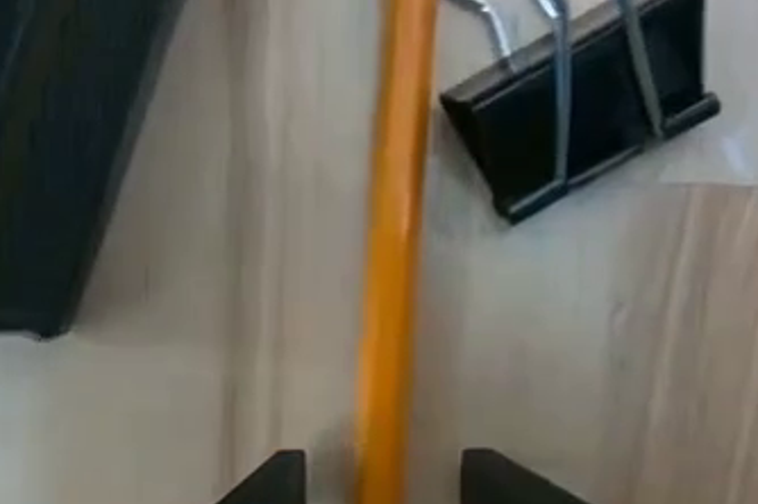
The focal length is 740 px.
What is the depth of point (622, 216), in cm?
10.6
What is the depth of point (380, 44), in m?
0.11
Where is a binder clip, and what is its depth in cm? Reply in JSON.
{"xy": [582, 98], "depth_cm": 10.1}
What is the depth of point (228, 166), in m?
0.11
